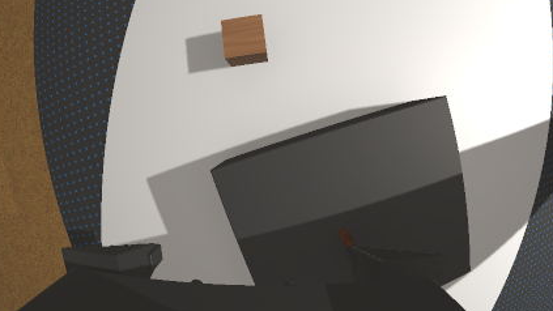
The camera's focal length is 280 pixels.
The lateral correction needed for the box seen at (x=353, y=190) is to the right.
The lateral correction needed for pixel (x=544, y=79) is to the right.
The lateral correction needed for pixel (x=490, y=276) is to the right.
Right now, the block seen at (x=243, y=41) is 13.4 cm from the gripper tips.
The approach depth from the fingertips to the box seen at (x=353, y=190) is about 1.8 cm.
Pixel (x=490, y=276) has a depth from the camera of 23.1 cm.
